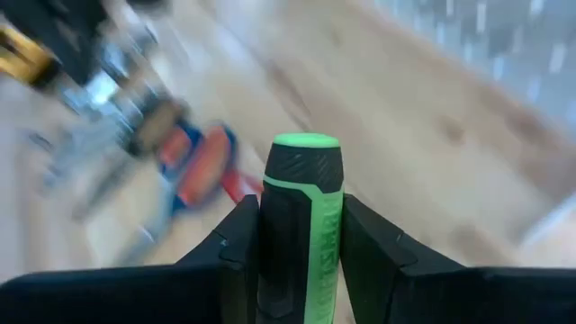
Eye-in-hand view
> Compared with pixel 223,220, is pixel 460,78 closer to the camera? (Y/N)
N
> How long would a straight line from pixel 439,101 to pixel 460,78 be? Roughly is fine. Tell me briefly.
Close to 26mm.
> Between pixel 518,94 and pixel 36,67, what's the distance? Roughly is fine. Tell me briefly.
About 521mm apart.
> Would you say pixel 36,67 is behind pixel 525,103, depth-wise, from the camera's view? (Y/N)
Y
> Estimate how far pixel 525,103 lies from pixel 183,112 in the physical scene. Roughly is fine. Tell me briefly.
About 298mm, straight-line.
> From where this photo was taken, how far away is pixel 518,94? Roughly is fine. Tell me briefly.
Roughly 212mm from the viewpoint.
